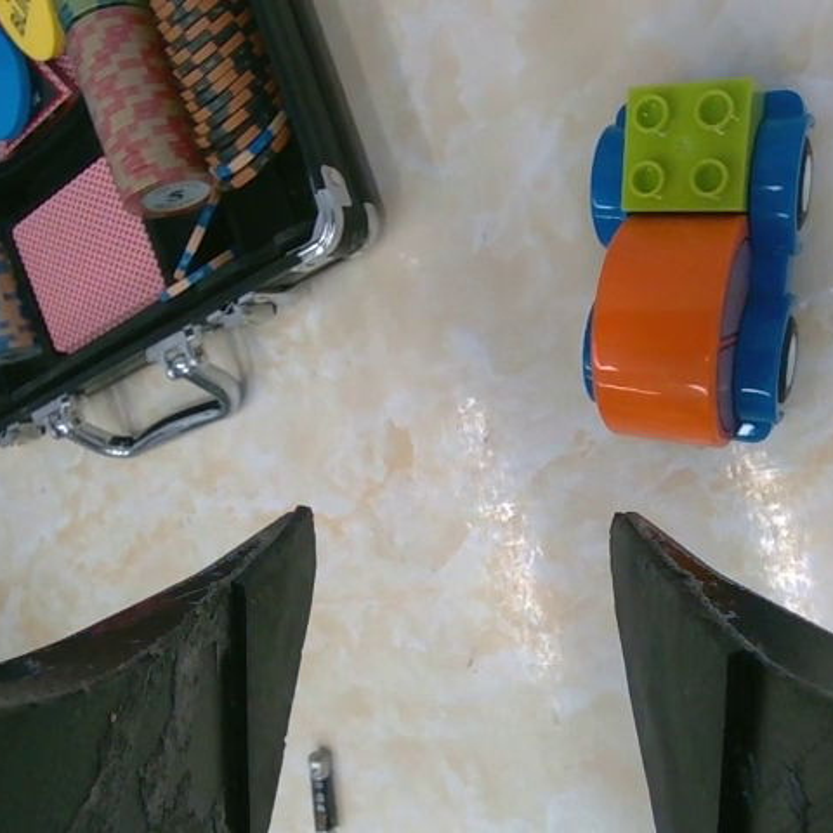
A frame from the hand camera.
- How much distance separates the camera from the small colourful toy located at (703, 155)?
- 19.0 centimeters
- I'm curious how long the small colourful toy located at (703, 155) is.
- 9.1 centimeters
